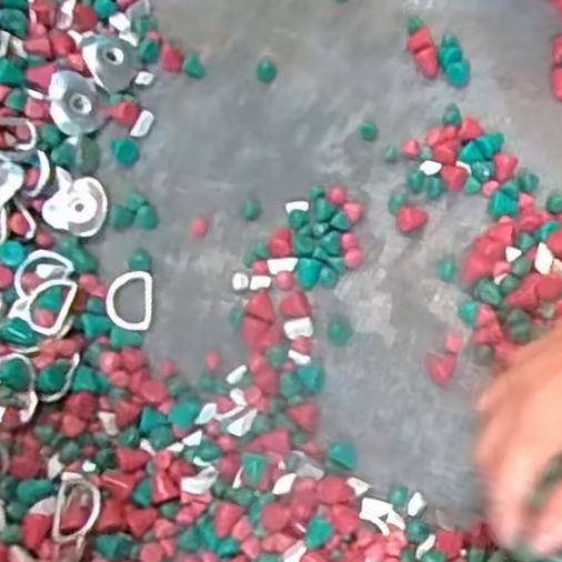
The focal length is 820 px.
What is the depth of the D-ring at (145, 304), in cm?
45.5
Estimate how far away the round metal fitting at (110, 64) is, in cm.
48.9
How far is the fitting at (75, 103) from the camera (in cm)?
47.8
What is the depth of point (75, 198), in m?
0.461
